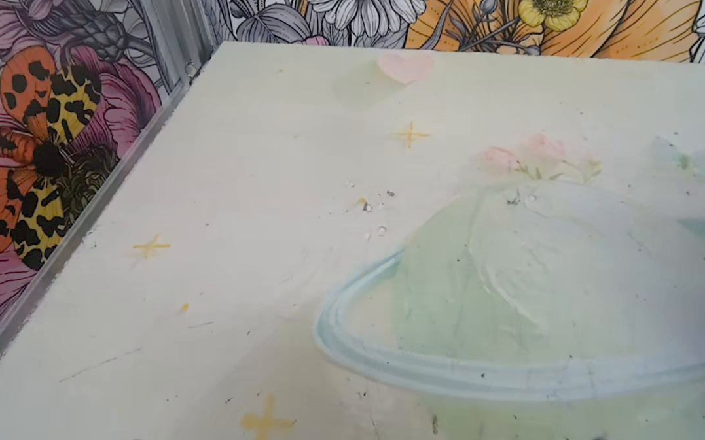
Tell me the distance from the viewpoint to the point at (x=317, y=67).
414 millimeters, roughly.

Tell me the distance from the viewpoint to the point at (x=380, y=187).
307 millimeters, roughly.

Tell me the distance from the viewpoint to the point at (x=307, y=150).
339 millimeters, roughly.

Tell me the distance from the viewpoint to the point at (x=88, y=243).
290 millimeters, roughly.

